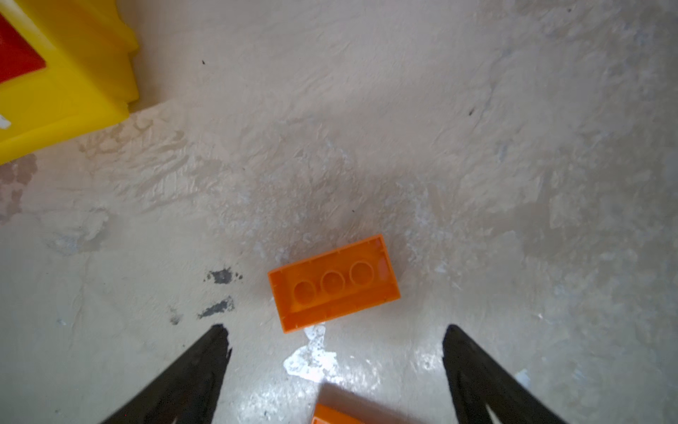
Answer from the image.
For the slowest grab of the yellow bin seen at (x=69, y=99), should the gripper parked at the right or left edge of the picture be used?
right
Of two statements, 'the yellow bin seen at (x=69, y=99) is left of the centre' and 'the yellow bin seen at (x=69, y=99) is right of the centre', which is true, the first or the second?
the first
